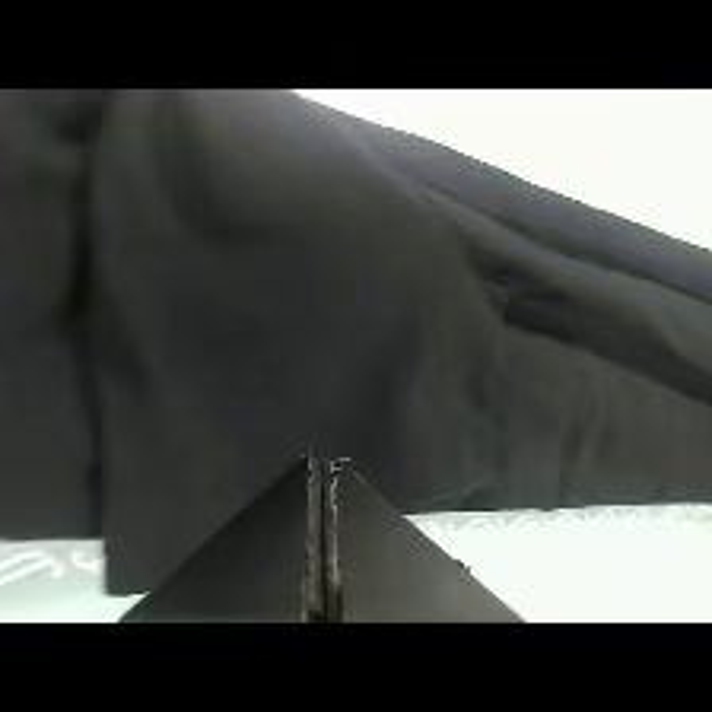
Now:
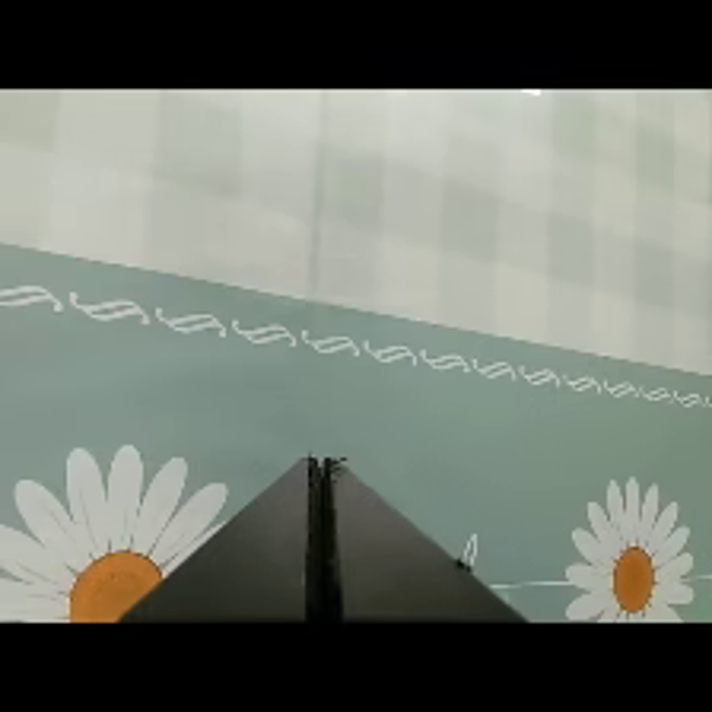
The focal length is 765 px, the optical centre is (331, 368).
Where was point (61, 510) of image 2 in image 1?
out of view
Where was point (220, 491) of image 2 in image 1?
out of view
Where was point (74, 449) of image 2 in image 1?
out of view
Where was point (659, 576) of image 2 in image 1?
out of view
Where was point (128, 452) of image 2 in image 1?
out of view
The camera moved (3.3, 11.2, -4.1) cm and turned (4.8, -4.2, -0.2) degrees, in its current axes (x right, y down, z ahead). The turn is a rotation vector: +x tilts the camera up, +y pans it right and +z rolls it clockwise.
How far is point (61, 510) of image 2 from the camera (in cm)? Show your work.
In image 1: out of view, so can't triangulate
Depth ≈ 28.9 cm
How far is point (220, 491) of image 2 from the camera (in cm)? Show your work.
In image 1: out of view, so can't triangulate
Depth ≈ 32.3 cm
